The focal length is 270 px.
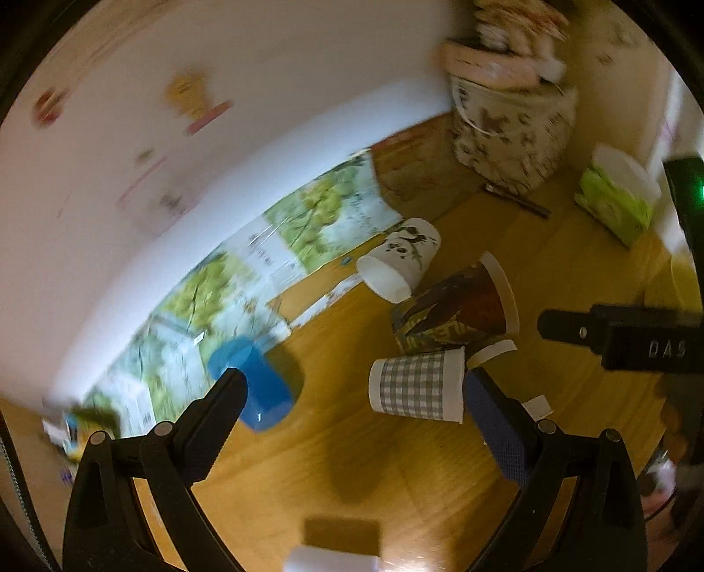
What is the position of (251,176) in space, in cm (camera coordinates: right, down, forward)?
(-11.2, -13.0, 26.4)

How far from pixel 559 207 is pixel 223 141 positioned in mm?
458

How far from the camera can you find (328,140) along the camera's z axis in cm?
28.0

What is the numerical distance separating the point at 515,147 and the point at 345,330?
0.33m

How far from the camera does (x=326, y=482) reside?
0.24 metres

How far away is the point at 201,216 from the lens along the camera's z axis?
26.2 cm

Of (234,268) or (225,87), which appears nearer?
(225,87)

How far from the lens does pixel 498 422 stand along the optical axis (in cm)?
7.5

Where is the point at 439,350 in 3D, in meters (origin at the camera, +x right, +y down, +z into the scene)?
(0.081, 0.053, 0.240)

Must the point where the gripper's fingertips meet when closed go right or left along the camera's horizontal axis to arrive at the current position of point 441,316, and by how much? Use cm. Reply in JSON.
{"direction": "right", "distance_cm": 7.9}

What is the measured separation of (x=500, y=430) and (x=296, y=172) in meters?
0.31

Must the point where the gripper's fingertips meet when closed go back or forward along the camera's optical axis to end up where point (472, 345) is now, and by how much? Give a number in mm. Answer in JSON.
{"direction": "forward", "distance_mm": 103}

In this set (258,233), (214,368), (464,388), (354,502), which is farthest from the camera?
(258,233)

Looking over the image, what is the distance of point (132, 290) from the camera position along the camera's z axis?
0.847 feet

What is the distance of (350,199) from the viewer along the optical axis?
367 millimetres

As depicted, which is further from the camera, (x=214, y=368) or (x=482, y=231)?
(x=482, y=231)

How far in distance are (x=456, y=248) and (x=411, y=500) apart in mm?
303

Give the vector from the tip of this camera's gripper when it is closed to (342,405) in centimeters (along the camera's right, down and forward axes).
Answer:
(-1.1, 8.7, 14.9)

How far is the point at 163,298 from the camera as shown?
29.8cm

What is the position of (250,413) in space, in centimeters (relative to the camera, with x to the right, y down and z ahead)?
(-10.8, 12.6, 25.1)

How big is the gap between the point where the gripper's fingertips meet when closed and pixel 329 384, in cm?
17.9

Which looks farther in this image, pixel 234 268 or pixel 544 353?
pixel 234 268

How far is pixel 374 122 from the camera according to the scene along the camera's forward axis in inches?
11.45

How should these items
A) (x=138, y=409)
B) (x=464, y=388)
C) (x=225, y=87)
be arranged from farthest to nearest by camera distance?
(x=138, y=409), (x=225, y=87), (x=464, y=388)

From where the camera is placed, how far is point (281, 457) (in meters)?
0.27

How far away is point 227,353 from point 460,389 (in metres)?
0.25

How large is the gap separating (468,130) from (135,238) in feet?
1.50
